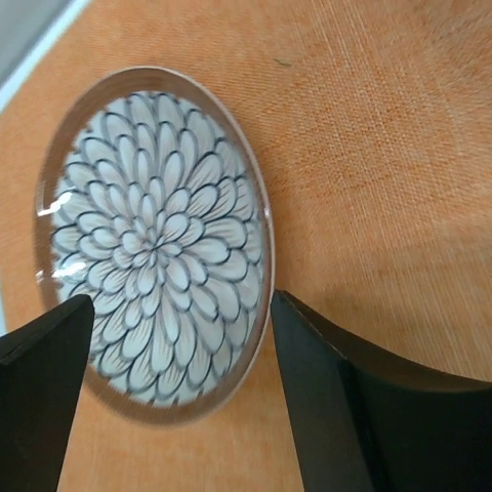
Where should a text box go to avoid covering the plate located at (155, 241), right or left?
right
Is the strip of image to the left of the placemat located at (368, 174) narrower than the strip to its right?
no
To centre the placemat located at (368, 174) in the frame, would a left or right pan of the camera help?
right
